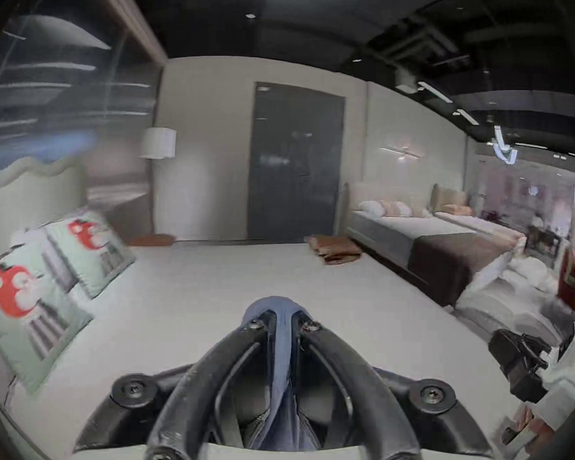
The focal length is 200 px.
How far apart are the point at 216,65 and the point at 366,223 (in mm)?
3198

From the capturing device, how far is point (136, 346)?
1.346 feet

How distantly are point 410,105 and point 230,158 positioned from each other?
11.947 feet

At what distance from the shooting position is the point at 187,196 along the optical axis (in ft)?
8.29

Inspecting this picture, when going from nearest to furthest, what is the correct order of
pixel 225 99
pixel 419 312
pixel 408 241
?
pixel 419 312 → pixel 408 241 → pixel 225 99

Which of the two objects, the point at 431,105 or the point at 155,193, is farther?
the point at 431,105

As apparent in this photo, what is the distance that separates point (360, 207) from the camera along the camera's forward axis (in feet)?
9.94

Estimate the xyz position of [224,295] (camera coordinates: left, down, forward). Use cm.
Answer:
(25.2, 26.3, 74.2)

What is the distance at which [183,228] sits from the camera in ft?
8.60

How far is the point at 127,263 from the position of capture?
2.706 ft

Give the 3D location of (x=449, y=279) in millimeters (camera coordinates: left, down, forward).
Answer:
(-1407, 426, 1311)

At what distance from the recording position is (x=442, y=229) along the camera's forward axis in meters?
2.18

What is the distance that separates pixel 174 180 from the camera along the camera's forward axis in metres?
2.42

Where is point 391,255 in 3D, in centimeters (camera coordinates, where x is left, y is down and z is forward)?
(-122.1, 29.7, 211.6)

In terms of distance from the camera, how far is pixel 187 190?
8.231 feet

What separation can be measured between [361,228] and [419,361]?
2487mm

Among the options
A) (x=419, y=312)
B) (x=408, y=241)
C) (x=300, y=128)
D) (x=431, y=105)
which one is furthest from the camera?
(x=431, y=105)

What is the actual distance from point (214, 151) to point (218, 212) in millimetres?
865

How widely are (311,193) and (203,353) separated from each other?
9.204 ft

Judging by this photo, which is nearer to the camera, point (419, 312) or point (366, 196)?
point (419, 312)

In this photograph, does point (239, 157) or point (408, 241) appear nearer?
point (408, 241)

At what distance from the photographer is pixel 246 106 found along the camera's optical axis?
2409 millimetres

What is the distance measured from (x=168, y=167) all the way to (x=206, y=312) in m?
2.48
